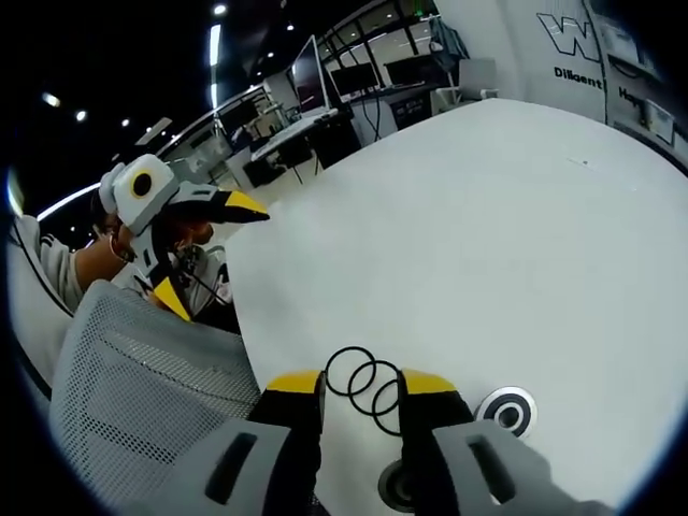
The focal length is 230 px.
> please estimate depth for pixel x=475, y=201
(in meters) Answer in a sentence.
In this image, the depth of pixel x=475, y=201 is roughly 0.248 m.
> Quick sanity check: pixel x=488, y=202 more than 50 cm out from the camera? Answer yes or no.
no
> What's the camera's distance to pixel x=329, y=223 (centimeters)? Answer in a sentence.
The estimated depth of pixel x=329, y=223 from the camera is 32.7 cm.
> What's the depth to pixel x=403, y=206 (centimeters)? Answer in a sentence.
Along the camera's viewing axis, pixel x=403, y=206 is 28.9 cm out.
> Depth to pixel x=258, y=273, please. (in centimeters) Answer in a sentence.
The distance from the camera to pixel x=258, y=273 is 30.6 cm.
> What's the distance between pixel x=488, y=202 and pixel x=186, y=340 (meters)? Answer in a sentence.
A straight line from pixel x=488, y=202 to pixel x=186, y=340 would be 0.376 m long.
